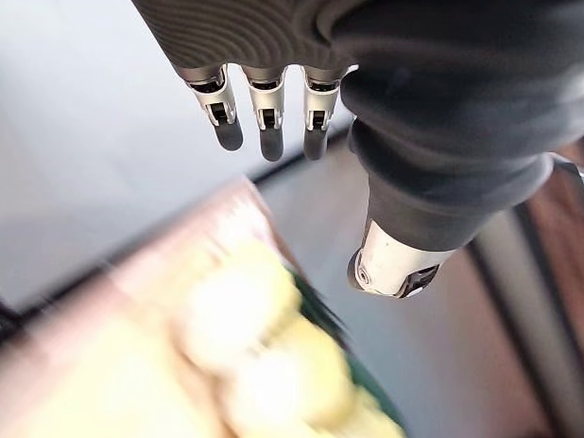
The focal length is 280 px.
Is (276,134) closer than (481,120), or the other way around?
(481,120)

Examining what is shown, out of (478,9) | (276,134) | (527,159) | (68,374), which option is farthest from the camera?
(68,374)

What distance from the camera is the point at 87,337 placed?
0.242 metres

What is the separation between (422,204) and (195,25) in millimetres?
76

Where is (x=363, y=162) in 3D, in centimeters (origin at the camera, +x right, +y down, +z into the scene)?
(2.1, -1.7, 8.5)

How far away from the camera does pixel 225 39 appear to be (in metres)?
0.078

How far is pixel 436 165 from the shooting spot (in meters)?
0.069

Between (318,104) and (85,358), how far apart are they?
261 millimetres

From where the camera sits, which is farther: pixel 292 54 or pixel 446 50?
pixel 292 54

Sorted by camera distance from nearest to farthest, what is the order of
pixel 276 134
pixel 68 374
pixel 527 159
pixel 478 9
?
pixel 478 9 → pixel 527 159 → pixel 276 134 → pixel 68 374

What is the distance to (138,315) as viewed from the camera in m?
0.253

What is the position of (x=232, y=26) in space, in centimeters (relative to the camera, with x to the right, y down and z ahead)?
(-1.4, -4.7, 7.3)

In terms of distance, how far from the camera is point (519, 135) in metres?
0.056

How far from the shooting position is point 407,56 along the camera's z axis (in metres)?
0.055

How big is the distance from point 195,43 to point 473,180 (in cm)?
8.4

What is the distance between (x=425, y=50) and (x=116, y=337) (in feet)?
0.940

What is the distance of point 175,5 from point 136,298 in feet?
0.826

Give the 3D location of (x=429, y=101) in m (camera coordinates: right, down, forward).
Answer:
(0.028, -0.024, 0.058)

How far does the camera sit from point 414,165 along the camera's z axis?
7.3 centimetres

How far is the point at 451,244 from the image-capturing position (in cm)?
10.5

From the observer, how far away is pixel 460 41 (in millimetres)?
47

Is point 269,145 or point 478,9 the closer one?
point 478,9

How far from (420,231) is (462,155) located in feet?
0.148
